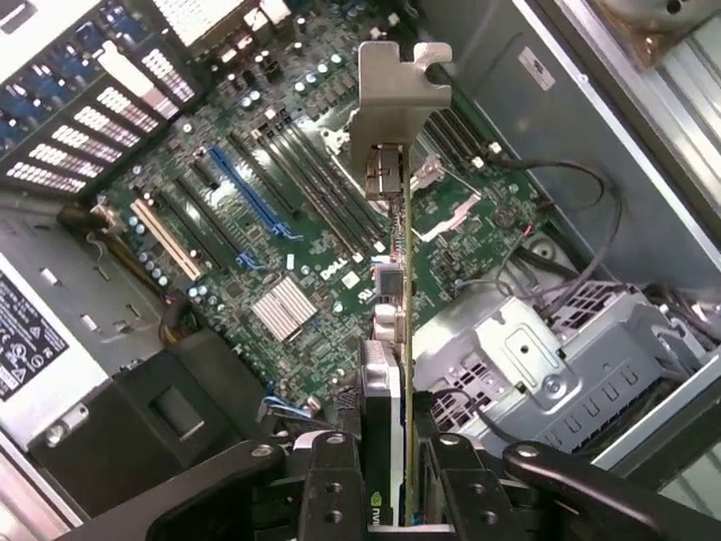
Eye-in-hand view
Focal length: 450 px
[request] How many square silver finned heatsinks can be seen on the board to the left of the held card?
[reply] Just one.
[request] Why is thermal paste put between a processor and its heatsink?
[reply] It fills tiny air gaps so that heat passes more easily from the processor to the heatsink.
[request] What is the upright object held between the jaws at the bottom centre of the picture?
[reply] It is a graphics card, seen edge-on.
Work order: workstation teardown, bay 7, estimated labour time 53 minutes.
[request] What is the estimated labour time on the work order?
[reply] The estimated labour time is 53 minutes.
[request] The gpu at [390, 338] and the spot at [613, 30]: which is further from the camera?
[reply] The spot at [613, 30].
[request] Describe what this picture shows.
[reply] A black gripper holds a graphics card upright over an open computer case with a green circuit board, cables and metal brackets inside.
